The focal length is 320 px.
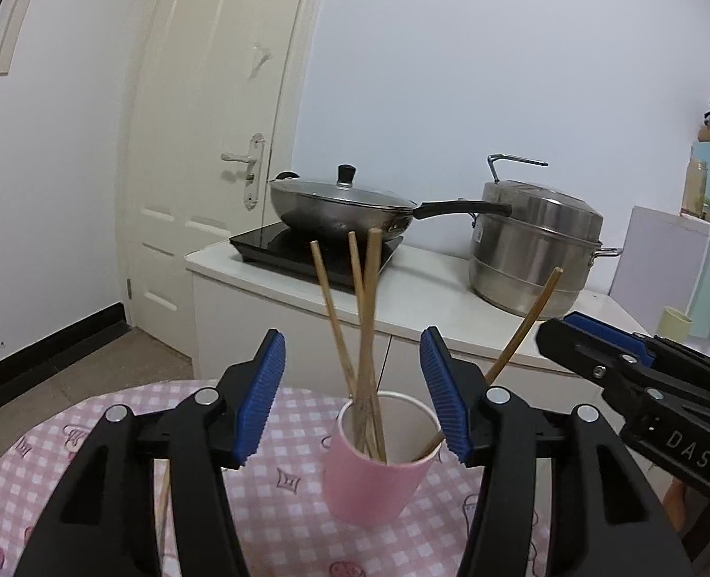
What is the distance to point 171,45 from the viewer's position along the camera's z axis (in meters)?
0.878

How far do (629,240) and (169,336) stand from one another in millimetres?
1894

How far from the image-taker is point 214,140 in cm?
96.5

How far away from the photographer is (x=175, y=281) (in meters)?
1.233

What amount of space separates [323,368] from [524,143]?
75.9 centimetres

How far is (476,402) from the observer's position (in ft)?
0.266

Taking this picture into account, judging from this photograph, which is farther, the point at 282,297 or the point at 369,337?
the point at 282,297

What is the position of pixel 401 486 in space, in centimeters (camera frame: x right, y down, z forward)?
(3.3, 14.3, 19.8)

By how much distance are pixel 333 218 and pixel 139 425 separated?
51.4 cm

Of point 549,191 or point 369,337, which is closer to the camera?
point 369,337

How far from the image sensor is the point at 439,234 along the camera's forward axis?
88.5 cm

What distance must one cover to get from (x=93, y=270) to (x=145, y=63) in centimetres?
101.1

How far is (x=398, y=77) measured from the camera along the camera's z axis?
2.465ft

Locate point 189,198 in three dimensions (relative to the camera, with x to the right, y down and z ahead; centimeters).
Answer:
(-63.2, -32.9, 107.5)

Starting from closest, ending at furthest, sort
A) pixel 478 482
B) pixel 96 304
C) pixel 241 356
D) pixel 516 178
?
pixel 478 482
pixel 241 356
pixel 516 178
pixel 96 304

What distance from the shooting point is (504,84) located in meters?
0.679

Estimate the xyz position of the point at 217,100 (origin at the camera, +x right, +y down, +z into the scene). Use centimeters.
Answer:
(-49.0, -65.0, 91.2)

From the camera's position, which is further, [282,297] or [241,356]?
[241,356]

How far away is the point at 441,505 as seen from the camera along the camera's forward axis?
25.5 cm

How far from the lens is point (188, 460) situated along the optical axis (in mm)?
57

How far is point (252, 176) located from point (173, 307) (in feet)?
2.468

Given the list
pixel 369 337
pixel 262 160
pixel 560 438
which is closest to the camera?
pixel 560 438

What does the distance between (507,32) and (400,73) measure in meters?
0.355
